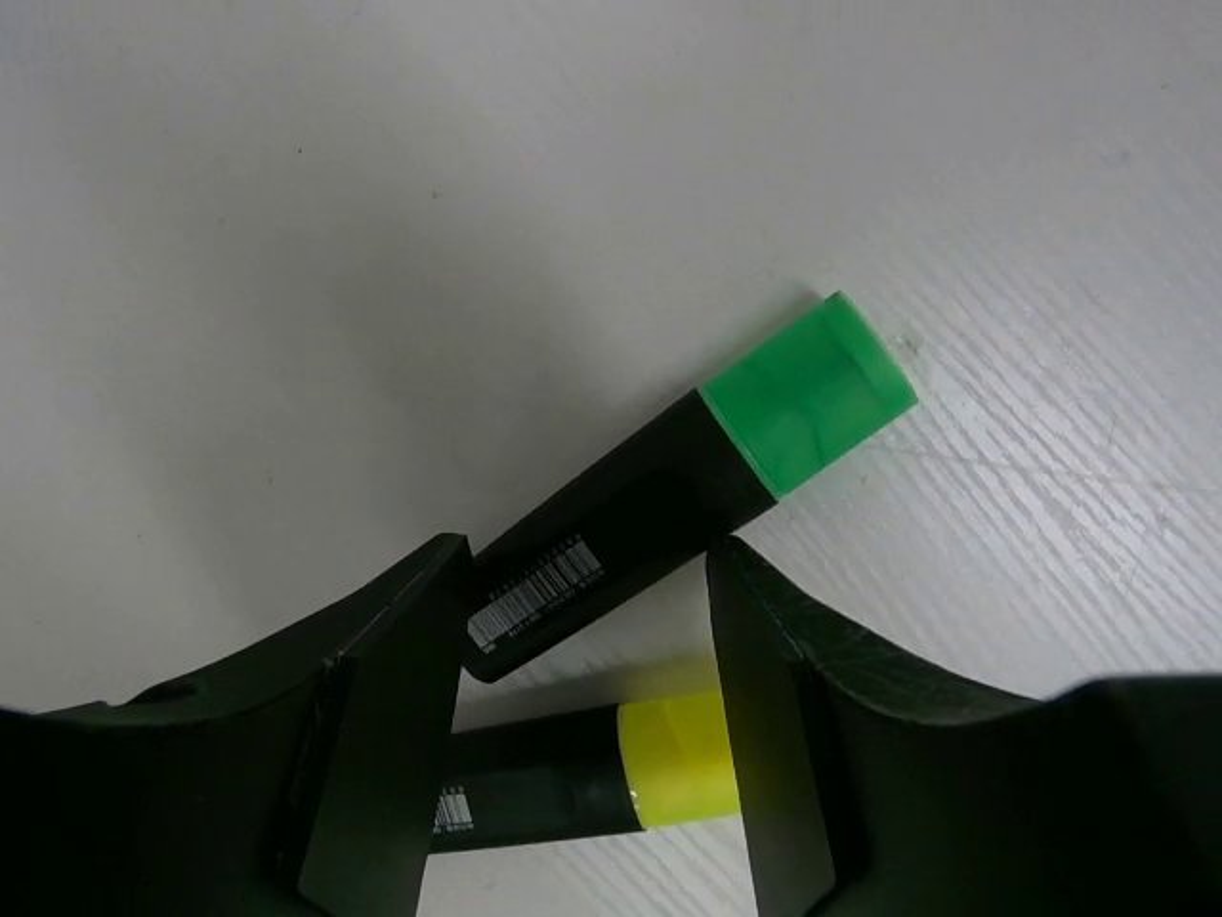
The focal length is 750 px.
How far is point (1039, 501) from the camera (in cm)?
15.0
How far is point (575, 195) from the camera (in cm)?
15.1
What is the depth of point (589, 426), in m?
0.157
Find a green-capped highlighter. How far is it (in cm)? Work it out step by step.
Position in the image: (821, 386)
Opposite edges: (629, 438), (704, 548)
Apparent size = √((704 - 629)² + (548 - 438)²) = 133 px
True size ≈ 2.6 cm
Distance = focal length × true size / apparent size = 750 × 2.6 / 133 = 14.7 cm
